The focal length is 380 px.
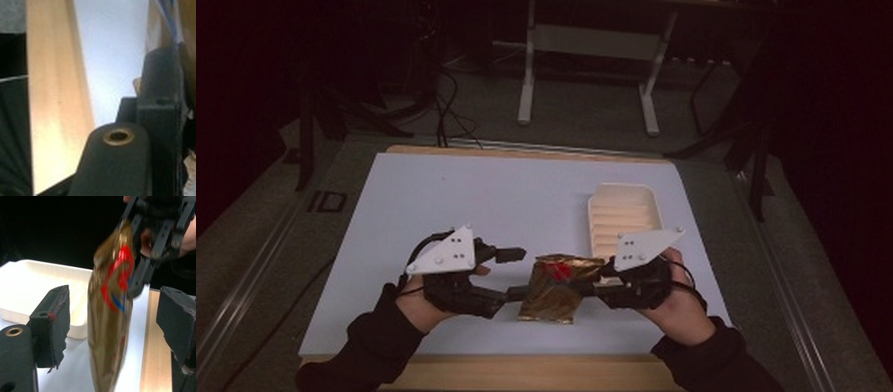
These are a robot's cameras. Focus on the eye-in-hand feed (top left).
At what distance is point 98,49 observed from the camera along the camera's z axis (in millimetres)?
357

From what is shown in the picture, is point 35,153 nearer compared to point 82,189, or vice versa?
point 82,189

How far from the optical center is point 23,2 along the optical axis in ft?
4.397

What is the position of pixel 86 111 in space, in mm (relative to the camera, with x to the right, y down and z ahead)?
(-8, 11, 338)

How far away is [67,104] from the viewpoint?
1.137ft

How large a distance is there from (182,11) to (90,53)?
27.9cm

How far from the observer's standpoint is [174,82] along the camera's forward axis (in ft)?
0.264

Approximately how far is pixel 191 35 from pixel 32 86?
294 millimetres

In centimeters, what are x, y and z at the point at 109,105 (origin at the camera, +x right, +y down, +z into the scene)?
(1.1, 0.6, 32.4)

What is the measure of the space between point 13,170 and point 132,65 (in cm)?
14.5

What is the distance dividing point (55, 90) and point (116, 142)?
28.8cm

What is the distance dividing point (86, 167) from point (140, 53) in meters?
0.289

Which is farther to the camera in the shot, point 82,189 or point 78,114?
point 78,114

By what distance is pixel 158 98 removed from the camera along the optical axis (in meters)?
0.076

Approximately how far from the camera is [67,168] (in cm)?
31.6

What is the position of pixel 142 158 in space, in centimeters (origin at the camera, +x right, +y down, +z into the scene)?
(0.8, 1.0, 6.6)

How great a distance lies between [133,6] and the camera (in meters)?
0.377

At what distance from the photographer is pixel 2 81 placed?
0.440 m

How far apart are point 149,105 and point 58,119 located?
26.9 cm

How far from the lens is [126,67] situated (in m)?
0.342
